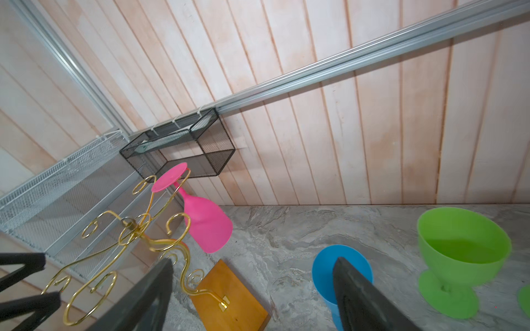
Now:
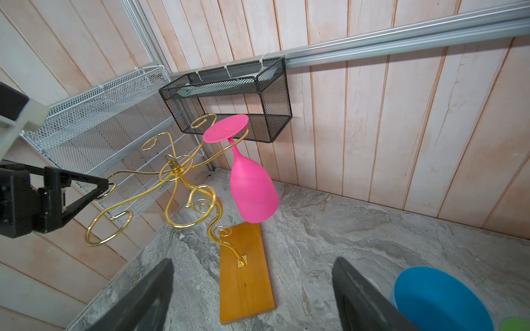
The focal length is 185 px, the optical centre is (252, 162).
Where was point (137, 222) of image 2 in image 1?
[119, 282]
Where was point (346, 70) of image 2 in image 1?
[265, 107]
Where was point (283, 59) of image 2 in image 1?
[214, 109]
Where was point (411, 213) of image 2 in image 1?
[350, 206]
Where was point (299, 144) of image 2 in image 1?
[252, 169]
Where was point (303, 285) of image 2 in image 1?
[271, 294]
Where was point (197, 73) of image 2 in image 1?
[152, 129]
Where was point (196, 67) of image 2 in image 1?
[152, 124]
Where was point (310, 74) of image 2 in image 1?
[242, 114]
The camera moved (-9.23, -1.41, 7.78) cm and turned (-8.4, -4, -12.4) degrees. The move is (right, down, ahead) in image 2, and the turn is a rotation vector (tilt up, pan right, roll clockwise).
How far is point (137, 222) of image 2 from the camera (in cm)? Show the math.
Same point in image 1: (119, 282)
Lens distortion: small, but non-square pixels can throw off triangulation
Depth ≈ 66.4 cm
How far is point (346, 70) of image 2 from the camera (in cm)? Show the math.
Same point in image 1: (265, 107)
Lens distortion: small, but non-square pixels can throw off triangulation
Depth ≈ 38.4 cm
